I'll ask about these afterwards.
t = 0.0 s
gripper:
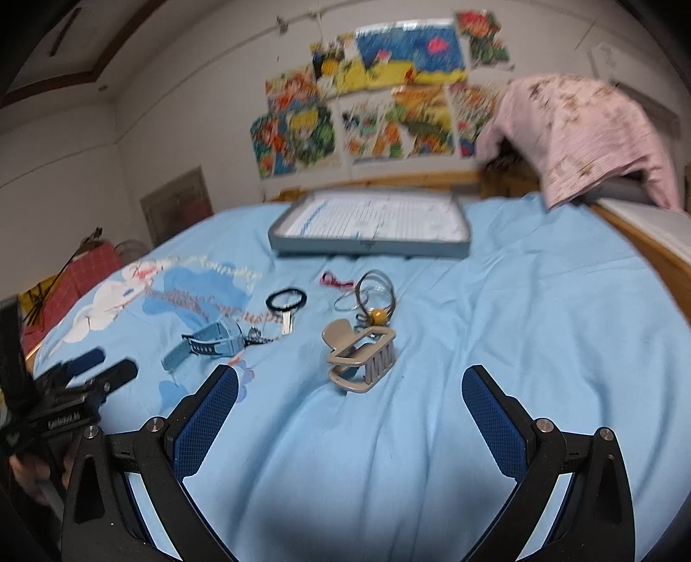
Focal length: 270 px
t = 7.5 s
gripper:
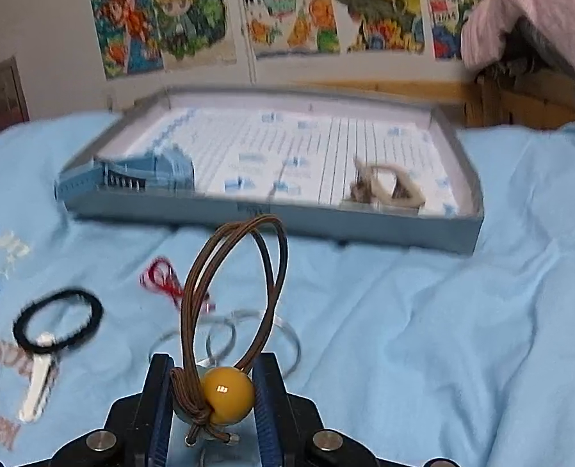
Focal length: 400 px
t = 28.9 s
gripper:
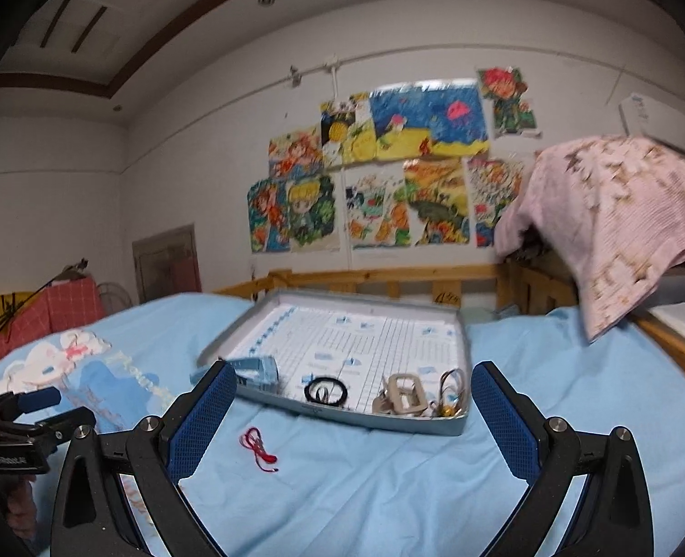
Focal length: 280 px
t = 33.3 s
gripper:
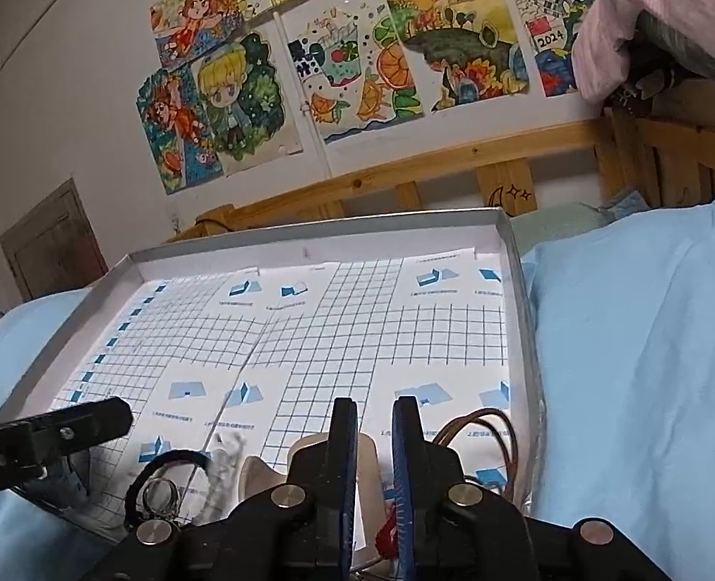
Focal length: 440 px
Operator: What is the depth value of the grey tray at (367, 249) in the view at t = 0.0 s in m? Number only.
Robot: 0.419
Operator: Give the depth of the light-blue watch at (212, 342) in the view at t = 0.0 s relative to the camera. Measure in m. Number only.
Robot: 0.282
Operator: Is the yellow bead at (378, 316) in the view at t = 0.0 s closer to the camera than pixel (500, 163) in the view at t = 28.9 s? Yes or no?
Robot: yes
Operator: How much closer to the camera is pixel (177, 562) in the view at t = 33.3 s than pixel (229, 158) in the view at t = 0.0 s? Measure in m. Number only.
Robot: 1.331
